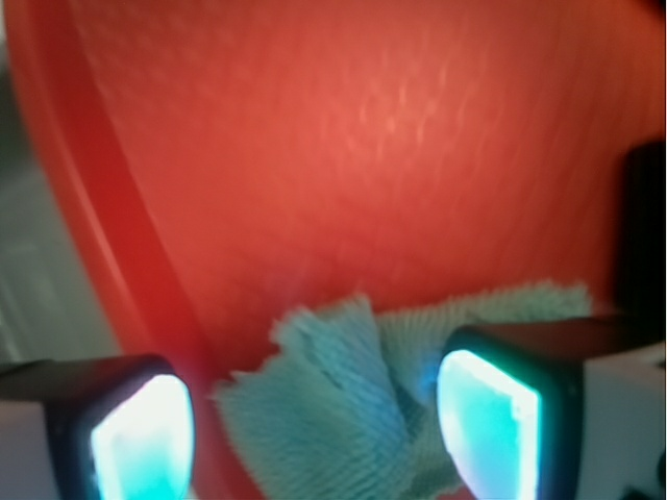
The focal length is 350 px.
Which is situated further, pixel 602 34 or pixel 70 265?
pixel 70 265

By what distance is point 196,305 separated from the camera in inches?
4.41

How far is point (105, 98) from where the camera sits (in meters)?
0.11

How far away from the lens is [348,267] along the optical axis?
0.10 m

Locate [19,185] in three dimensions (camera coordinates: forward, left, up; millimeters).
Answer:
(117, 109, 25)

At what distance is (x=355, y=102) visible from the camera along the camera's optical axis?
98 mm

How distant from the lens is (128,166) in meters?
0.11

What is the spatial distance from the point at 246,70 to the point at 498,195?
0.270ft

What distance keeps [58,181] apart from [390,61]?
0.346 ft

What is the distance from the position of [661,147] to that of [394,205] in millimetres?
79

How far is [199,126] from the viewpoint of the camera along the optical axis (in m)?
0.10

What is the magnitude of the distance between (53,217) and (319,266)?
96mm

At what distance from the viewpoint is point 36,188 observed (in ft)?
0.38

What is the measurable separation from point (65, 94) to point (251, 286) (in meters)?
0.09

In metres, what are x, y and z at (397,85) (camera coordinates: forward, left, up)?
(0.096, -0.023, 0.048)

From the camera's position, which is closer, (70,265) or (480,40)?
(480,40)

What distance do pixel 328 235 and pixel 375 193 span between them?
0.061ft

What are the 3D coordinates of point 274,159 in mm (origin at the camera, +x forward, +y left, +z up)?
(103, 13, 29)

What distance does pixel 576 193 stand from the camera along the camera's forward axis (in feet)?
0.31

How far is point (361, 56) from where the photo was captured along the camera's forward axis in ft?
0.32
